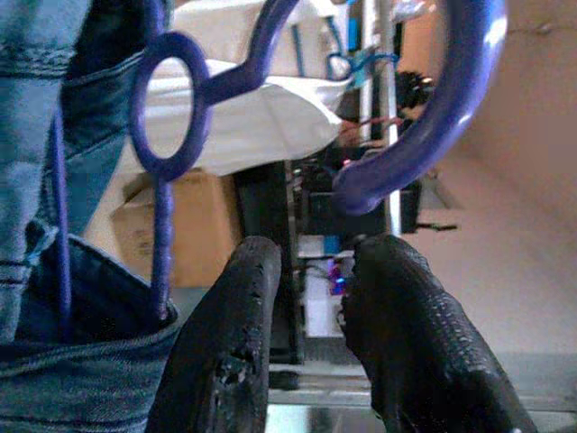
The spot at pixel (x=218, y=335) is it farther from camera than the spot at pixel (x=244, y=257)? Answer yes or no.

No.

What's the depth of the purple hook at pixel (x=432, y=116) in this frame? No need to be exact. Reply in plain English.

The purple hook at pixel (x=432, y=116) is at a depth of 8 centimeters.

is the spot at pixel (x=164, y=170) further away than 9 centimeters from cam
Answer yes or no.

Yes.

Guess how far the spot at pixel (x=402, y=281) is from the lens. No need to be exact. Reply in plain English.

The estimated depth of the spot at pixel (x=402, y=281) from the camera is 7 centimeters.

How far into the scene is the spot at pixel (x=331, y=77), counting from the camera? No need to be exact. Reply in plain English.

In camera coordinates, the spot at pixel (x=331, y=77) has a depth of 59 centimeters.

